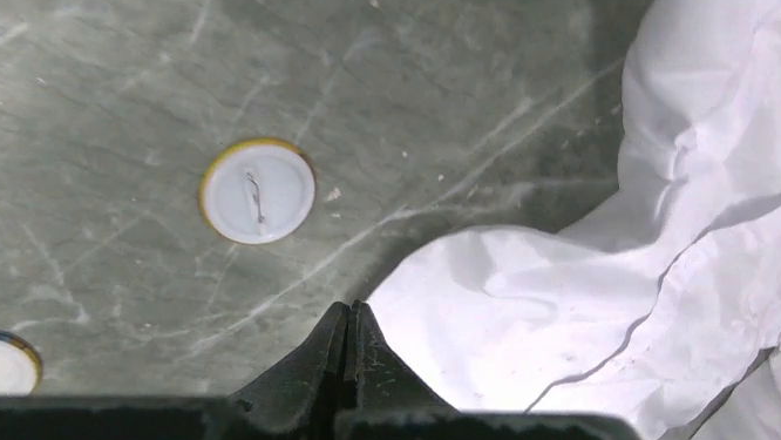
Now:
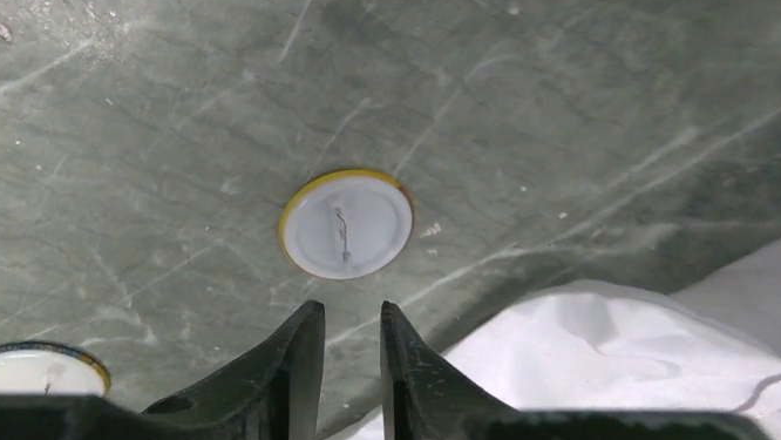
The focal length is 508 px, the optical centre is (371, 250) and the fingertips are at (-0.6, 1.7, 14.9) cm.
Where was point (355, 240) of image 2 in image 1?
[267, 205]
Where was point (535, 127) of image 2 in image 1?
[405, 99]
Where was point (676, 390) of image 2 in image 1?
[563, 338]
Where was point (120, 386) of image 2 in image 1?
[52, 374]
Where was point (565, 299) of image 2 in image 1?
[450, 243]
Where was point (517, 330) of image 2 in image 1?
[417, 282]
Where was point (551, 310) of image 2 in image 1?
[442, 258]
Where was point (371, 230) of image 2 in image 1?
[280, 195]
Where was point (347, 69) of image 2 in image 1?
[247, 51]
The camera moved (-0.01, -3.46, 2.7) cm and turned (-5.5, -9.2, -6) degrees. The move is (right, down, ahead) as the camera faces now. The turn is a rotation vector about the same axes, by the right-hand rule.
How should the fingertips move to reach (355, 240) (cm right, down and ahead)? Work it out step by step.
In image 1: (267, 205)
Lens distortion: small
With the camera's turn undone = (267, 205) rotated by (5.5, 9.2, 6) degrees = (357, 150)
Disparity in y = 150 - 240 = -90 px
Pixels from centre = 150 - 250 = -100 px
Depth = (focal length · move down - pixels from centre · move ahead) / disparity = (508 · (-3.46) - (-100) · 2.7) / (-90) = (-1757.68 - (-270)) / (-90) = -1487.68 / (-90) = 16.5 cm
Right of the camera = (x - centre x) · depth / focal length = (355 - 371) · 16.5 / 508 = -0.5 cm
Down from the camera = (y - centre y) · depth / focal length = (240 - 250) · 16.5 / 508 = -0.3 cm
From the fingertips = (right, down, depth) - fingertips = (-0.5, -0.3, 16.5) - (-0.6, 1.7, 14.9) = (0.1, -2.0, 1.6) cm
Between the fingers? no
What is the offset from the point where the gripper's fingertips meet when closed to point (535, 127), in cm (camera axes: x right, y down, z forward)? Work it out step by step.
In image 1: (405, 99)
Lens distortion: small
With the camera's turn undone = (405, 99) rotated by (5.5, 9.2, 6) degrees = (511, 48)
Disparity in y = 48 - 127 = -79 px
Pixels from centre = 48 - 250 = -202 px
Depth = (focal length · move down - pixels from centre · move ahead) / disparity = (508 · (-3.46) - (-202) · 2.7) / (-79) = (-1757.68 - (-545.4)) / (-79) = -1212.28 / (-79) = 15.3 cm
Right of the camera = (x - centre x) · depth / focal length = (535 - 371) · 15.3 / 508 = 4.9 cm
Down from the camera = (y - centre y) · depth / focal length = (127 - 250) · 15.3 / 508 = -3.7 cm
From the fingertips = (right, down, depth) - fingertips = (4.9, -3.7, 15.3) - (-0.6, 1.7, 14.9) = (5.5, -5.4, 0.4) cm
Between the fingers? no
